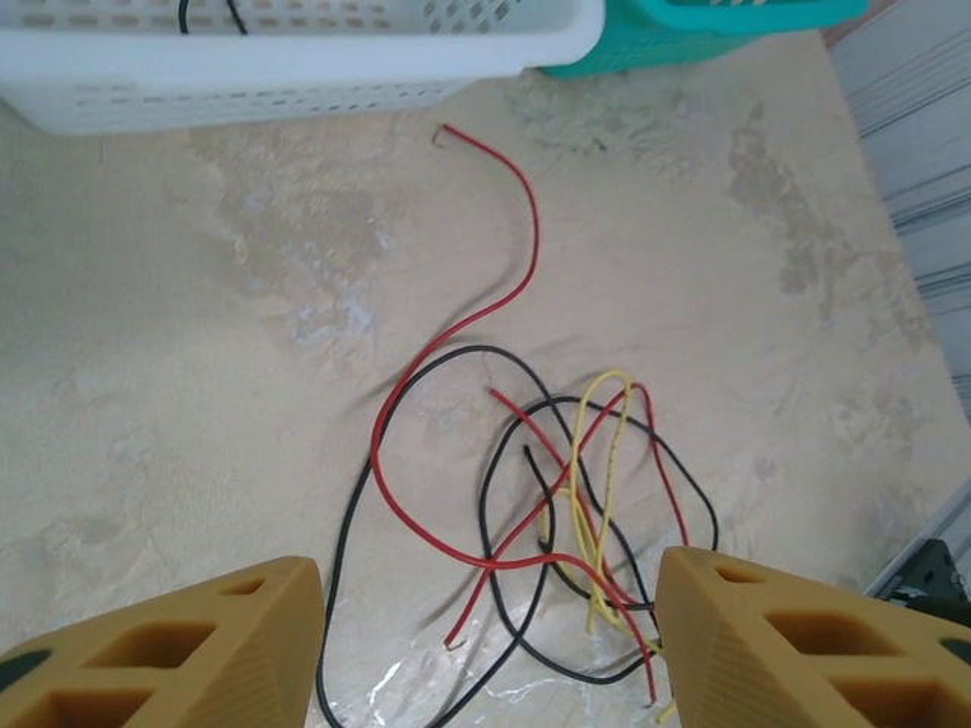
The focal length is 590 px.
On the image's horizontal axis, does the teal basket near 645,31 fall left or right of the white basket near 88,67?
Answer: right
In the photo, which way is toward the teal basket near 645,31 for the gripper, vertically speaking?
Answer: up
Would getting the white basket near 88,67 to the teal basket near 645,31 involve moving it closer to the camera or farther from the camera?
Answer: farther
